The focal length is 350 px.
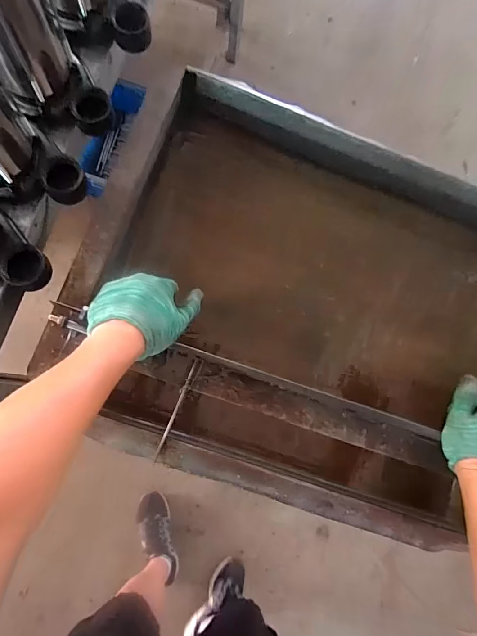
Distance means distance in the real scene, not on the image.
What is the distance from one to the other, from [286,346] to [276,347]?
0.022m

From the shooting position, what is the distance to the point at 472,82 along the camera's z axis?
170.6cm

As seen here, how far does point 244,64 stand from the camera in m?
1.734

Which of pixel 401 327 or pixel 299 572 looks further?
pixel 299 572

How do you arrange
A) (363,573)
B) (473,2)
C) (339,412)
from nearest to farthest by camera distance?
(339,412), (363,573), (473,2)

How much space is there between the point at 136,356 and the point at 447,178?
2.018ft

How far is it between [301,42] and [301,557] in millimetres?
2201

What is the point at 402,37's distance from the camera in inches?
70.56

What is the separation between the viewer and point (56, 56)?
497mm

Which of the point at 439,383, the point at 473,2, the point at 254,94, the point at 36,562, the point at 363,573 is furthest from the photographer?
the point at 473,2

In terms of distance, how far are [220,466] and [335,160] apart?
1.963 feet

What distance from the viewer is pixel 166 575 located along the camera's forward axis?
0.977 meters

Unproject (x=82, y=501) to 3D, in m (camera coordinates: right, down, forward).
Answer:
(-0.555, 0.656, 1.162)

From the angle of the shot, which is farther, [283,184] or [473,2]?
[473,2]

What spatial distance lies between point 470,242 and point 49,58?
28.79 inches

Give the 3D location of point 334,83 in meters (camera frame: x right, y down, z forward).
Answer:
(0.417, -1.023, 1.698)

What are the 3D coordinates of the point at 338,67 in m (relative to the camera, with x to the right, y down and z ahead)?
(0.441, -1.104, 1.724)

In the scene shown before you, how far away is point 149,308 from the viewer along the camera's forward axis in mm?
413

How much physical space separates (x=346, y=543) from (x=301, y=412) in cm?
103.1

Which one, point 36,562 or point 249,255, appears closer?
point 249,255

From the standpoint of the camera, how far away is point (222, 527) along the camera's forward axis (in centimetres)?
119.6

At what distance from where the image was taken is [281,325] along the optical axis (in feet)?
2.598

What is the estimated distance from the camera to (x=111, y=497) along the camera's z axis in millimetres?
1164
